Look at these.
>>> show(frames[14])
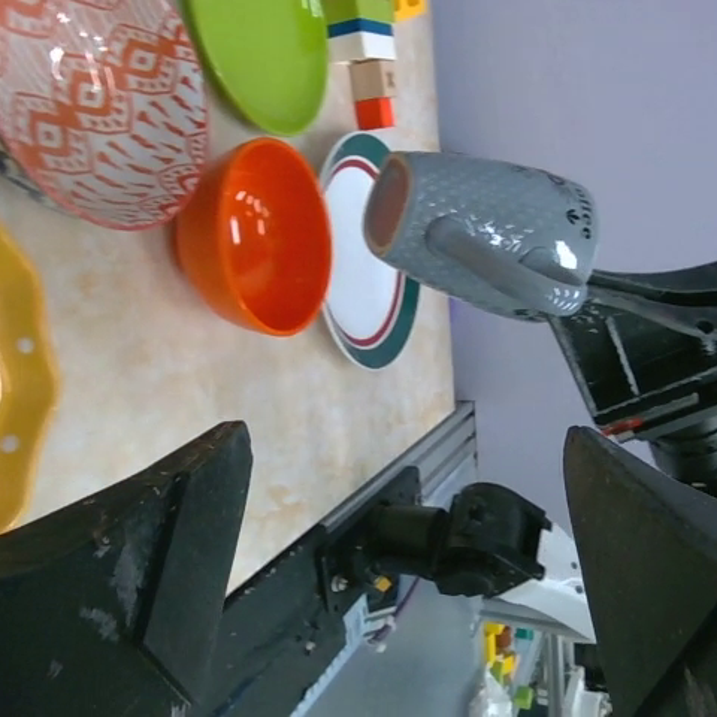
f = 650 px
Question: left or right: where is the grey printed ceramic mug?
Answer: right

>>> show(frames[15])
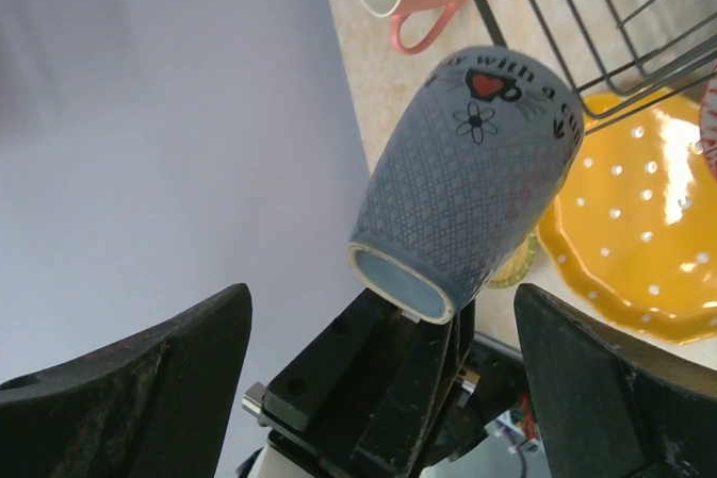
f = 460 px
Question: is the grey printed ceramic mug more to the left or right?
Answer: right

